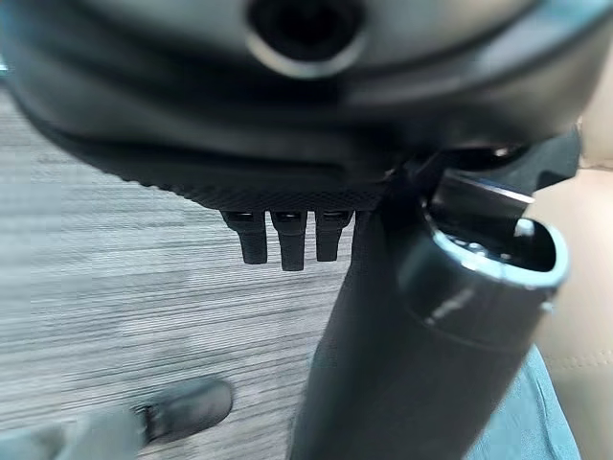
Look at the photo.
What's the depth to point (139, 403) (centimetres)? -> 43.6cm
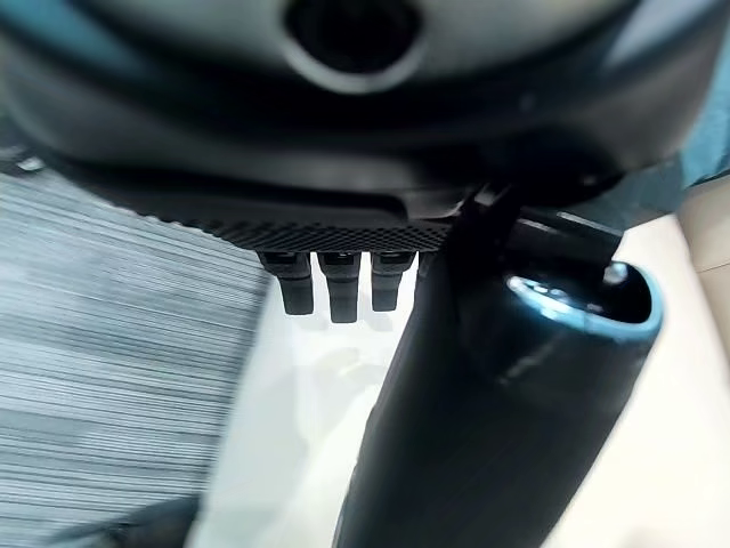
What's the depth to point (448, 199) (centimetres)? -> 6.5cm
